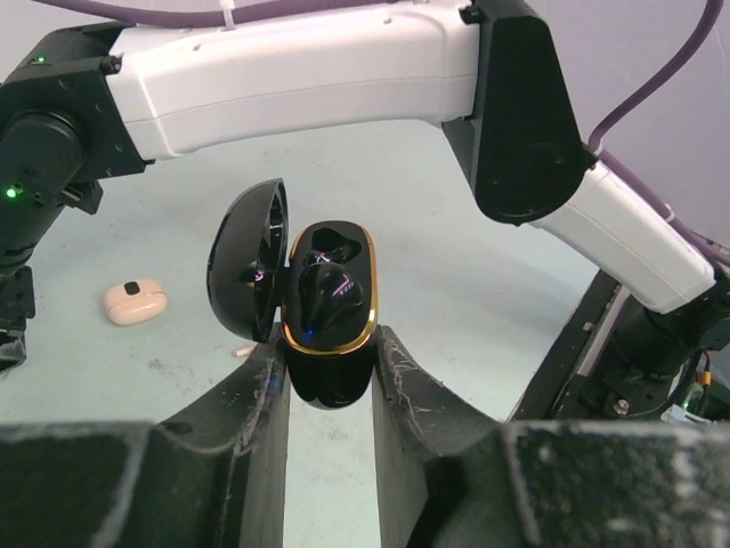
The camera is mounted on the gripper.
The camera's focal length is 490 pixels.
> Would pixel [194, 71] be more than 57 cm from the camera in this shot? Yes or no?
no
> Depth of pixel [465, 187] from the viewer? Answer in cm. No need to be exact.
about 71 cm
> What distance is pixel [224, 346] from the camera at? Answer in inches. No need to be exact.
about 18 in
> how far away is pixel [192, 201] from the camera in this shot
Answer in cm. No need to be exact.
about 59 cm
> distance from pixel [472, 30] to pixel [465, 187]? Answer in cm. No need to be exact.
about 49 cm
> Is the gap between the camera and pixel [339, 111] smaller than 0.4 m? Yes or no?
yes
